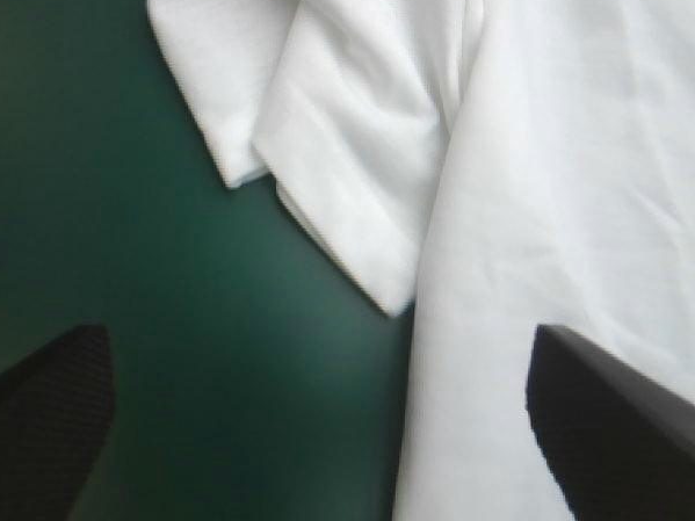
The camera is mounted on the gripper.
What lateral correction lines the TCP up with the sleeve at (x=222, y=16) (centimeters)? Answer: 3.7cm left
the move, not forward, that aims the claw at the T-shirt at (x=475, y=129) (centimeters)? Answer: 5.8cm right; 2.5cm up
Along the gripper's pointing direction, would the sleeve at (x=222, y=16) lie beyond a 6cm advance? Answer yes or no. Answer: yes
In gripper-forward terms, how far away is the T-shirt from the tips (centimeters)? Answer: 11.1cm
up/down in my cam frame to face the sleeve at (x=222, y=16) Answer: up
